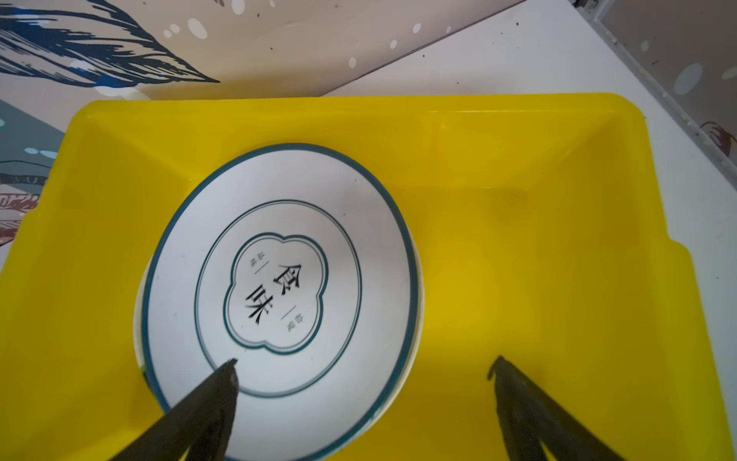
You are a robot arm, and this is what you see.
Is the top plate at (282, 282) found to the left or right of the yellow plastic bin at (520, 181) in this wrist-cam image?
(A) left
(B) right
A
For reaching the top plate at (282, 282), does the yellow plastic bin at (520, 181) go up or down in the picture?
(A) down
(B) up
A
